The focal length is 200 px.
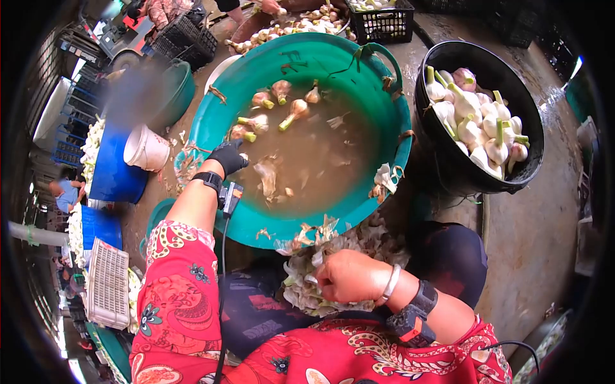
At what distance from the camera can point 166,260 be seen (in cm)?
16.2

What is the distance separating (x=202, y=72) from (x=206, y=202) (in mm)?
1315

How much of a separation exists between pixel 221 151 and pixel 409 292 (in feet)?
1.38

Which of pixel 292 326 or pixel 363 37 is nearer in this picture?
pixel 292 326

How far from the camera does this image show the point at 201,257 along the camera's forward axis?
0.685 ft

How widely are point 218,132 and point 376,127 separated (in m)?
0.45

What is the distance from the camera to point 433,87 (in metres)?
0.34

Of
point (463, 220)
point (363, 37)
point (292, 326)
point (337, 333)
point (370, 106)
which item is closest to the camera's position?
point (337, 333)

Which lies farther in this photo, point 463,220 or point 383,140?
point 463,220

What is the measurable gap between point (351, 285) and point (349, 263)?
29 mm

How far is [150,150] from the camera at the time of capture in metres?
0.87

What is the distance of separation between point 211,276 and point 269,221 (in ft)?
0.82

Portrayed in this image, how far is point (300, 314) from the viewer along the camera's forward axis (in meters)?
0.40

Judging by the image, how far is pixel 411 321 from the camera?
0.474 feet

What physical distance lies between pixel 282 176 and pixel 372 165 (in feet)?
0.71

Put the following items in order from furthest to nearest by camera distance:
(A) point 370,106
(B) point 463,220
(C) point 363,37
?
1. (C) point 363,37
2. (B) point 463,220
3. (A) point 370,106

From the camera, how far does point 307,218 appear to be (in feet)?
1.42

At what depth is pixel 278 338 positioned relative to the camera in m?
0.19

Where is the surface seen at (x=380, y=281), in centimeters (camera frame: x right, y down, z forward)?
(8.9, 11.5, 20.2)

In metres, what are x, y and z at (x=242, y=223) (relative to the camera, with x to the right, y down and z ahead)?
(-0.161, 0.098, 0.470)

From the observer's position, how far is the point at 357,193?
0.42 metres

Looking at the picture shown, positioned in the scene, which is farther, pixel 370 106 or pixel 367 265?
pixel 370 106

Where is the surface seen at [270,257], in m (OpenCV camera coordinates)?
(-0.123, 0.251, 0.642)
